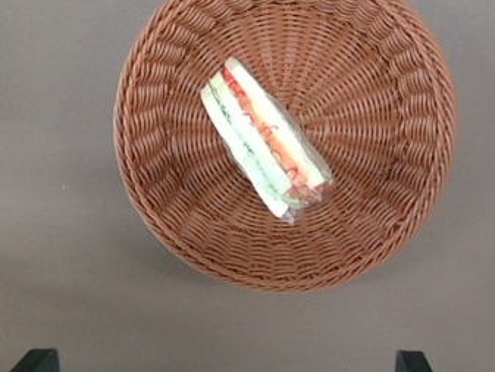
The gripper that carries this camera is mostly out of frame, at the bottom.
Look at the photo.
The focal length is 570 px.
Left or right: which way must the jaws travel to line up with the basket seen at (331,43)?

right

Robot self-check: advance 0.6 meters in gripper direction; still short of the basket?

no

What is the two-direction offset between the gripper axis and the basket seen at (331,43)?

right by 0.065 meters; up by 0.112 meters

